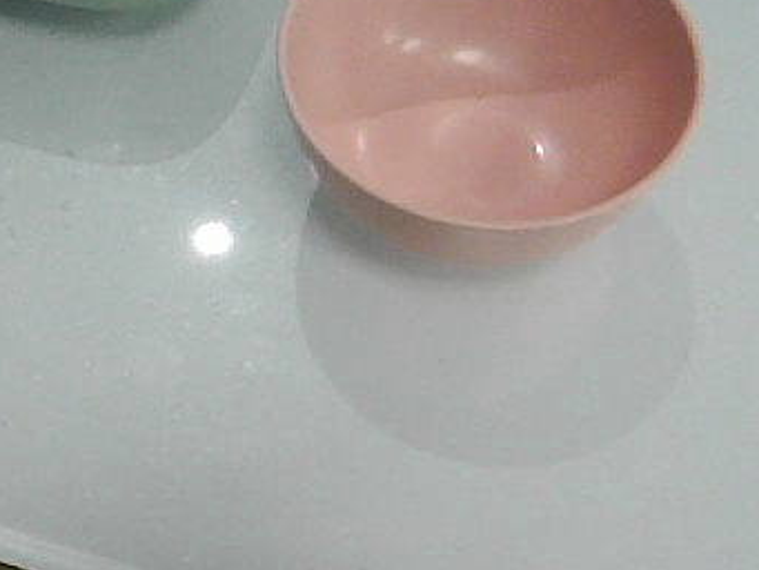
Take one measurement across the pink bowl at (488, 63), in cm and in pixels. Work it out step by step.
Real size ≈ 12.6 cm
Edges: (307, 138), (682, 13)
Apparent size = √((682 − 307)² + (138 − 13)²) = 395 px
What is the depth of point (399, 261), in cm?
38.8
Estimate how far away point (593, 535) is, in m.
0.342
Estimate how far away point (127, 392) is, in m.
0.360
